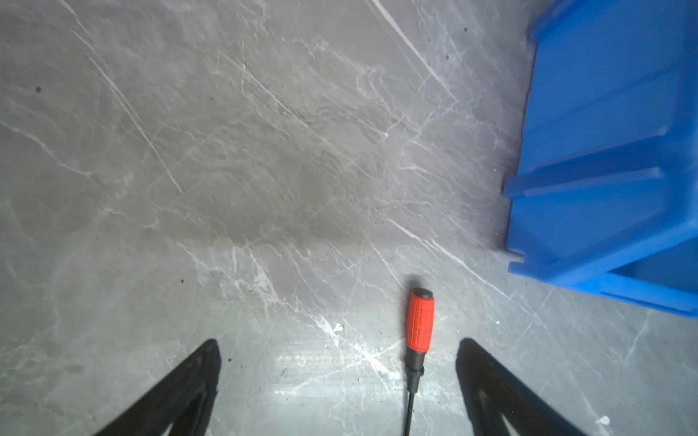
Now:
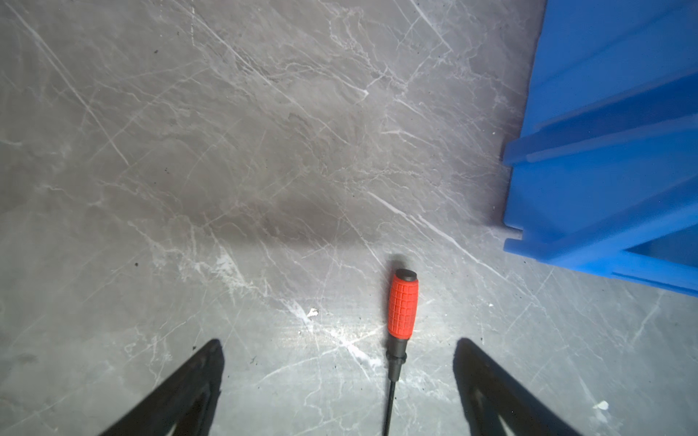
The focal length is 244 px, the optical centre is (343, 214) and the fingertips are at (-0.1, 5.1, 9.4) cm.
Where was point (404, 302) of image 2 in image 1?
[422, 317]
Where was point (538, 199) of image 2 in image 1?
[536, 228]
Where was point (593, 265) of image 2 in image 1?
[585, 284]
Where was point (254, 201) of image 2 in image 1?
[289, 225]
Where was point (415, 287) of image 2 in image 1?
[432, 304]
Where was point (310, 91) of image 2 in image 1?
[339, 133]
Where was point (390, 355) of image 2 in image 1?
[409, 368]
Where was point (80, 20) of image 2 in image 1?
[150, 72]
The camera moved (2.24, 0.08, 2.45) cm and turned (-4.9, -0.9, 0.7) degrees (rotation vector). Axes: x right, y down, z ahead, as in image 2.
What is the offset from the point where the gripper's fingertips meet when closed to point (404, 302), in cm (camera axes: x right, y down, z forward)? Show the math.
Same point in image 1: (422, 317)
Lens distortion: small
Corrected for the turn = (422, 317) rotated by (4.9, 0.9, -0.7) degrees = (425, 293)
Shift in x = 425 − 404 = 21 px
Pixels from centre = 425 − 343 = 82 px
Depth = (focal length × move right − pixels from centre × move ahead) / shift = (244 × 2.24 − 82 × 2.45) / 21 = (546.56 − 200.9) / 21 = 345.66 / 21 = 16.5 cm
Right of the camera ≈ 4.1 cm
Down from the camera ≈ 5.5 cm
From the fingertips = (right, down, depth) − fingertips = (4.1, 5.5, 16.5) − (-0.1, 5.1, 9.4) = (4.2, 0.4, 7.1) cm
Would the fingertips close on that exact spot? no
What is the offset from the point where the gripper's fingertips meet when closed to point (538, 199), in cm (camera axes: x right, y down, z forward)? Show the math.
Same point in image 1: (536, 228)
Lens distortion: small
Corrected for the turn = (536, 228) rotated by (4.9, 0.9, -0.7) degrees = (542, 205)
Shift in y = 205 − 199 = 6 px, too small to triangulate
Depth ≈ 15.4 cm
Right of the camera = (x − centre x) × depth / focal length = (538 − 343) × 15.4 / 244 = 12.3 cm
Down from the camera = (y − centre y) × depth / focal length = (199 − 214) × 15.4 / 244 = -0.9 cm
From the fingertips = (right, down, depth) − fingertips = (12.3, -0.9, 15.4) − (-0.1, 5.1, 9.4) = (12.4, -6.0, 6.0) cm
Would the fingertips close on that exact spot? no
